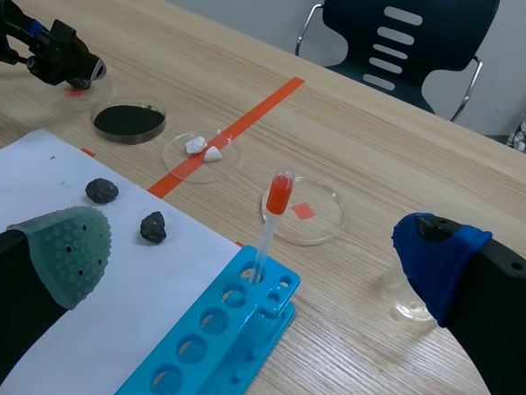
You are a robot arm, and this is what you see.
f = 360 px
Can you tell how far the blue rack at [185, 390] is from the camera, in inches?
8.0 in
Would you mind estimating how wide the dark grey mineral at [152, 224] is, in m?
0.021 m
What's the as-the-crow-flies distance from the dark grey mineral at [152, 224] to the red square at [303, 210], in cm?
15.8 cm
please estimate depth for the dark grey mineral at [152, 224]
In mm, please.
335 mm
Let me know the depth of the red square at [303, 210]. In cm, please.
39.5 cm
